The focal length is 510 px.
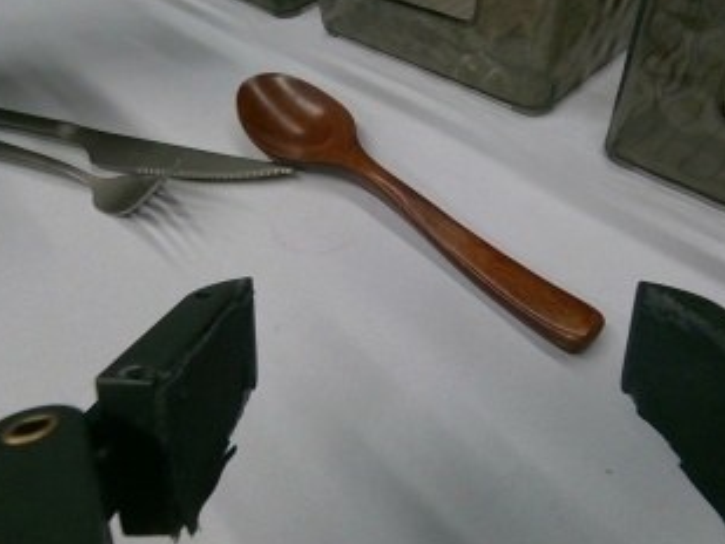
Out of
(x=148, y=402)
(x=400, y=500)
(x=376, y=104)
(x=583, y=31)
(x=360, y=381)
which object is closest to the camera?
(x=148, y=402)

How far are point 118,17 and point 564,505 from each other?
0.387 meters

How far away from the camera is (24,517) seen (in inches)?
1.91

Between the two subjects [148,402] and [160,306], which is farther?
[160,306]

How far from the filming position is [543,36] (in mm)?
193

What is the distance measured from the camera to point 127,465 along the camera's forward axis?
0.065m

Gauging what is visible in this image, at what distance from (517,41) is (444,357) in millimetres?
132

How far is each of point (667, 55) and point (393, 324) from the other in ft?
0.397

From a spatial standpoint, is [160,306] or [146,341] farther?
[160,306]

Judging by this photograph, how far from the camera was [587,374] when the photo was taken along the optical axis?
0.455 ft

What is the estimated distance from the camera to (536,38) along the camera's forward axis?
7.64 inches

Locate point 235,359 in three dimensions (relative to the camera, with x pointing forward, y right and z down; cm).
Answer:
(8.5, -2.1, 1.4)

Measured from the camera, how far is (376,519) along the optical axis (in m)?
0.123

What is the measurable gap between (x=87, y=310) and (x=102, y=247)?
0.031 meters

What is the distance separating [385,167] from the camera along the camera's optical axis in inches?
8.20

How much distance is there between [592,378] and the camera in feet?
0.450

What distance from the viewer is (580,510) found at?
0.117 m

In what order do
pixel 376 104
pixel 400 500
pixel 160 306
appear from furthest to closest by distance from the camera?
pixel 376 104, pixel 160 306, pixel 400 500

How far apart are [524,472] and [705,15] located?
13.8 cm

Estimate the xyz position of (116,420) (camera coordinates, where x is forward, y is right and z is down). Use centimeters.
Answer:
(6.3, -3.0, 1.8)

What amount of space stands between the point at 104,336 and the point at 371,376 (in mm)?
92

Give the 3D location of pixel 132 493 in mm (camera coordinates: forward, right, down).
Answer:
(66, -29, 28)
